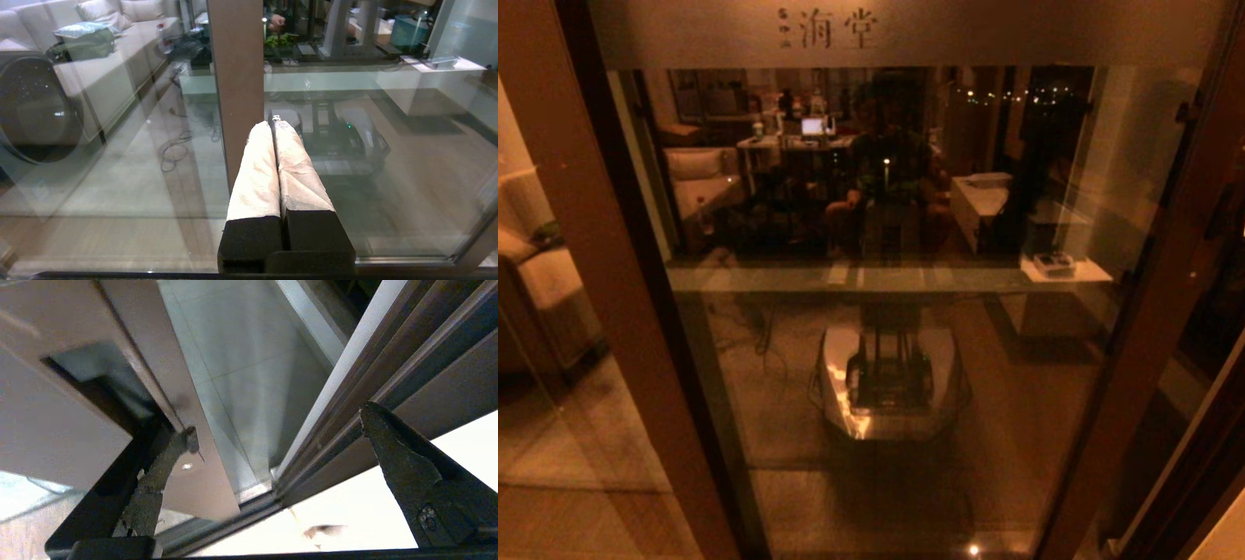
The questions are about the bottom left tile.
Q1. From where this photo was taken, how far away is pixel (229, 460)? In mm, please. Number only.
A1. 1083

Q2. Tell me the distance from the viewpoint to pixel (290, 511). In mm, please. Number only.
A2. 1001

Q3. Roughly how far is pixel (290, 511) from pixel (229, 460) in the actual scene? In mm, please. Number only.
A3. 329

